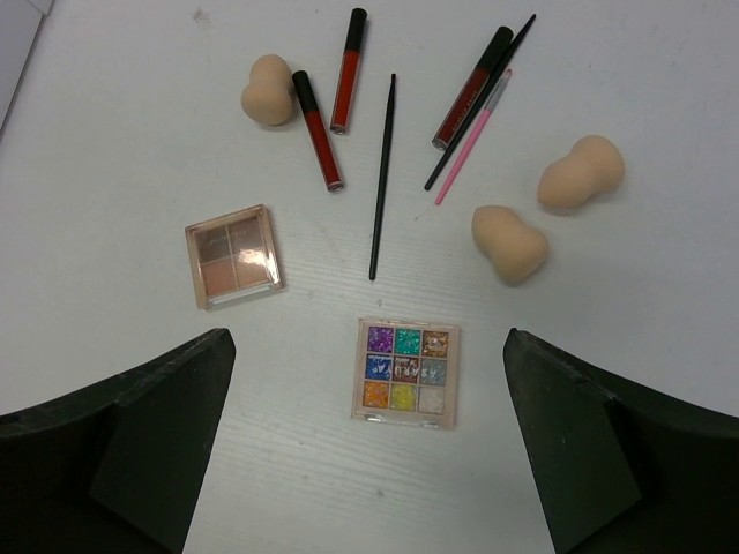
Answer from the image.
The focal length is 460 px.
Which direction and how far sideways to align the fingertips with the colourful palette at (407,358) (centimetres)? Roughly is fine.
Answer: Right by 3 centimetres.
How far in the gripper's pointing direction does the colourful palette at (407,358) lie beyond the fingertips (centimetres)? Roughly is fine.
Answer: Around 8 centimetres.
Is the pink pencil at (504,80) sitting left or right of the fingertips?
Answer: Right.
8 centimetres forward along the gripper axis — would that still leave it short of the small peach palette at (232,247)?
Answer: Yes.
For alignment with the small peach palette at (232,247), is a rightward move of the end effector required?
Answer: No.
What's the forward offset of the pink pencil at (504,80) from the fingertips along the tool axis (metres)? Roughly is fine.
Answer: Around 0.25 metres.
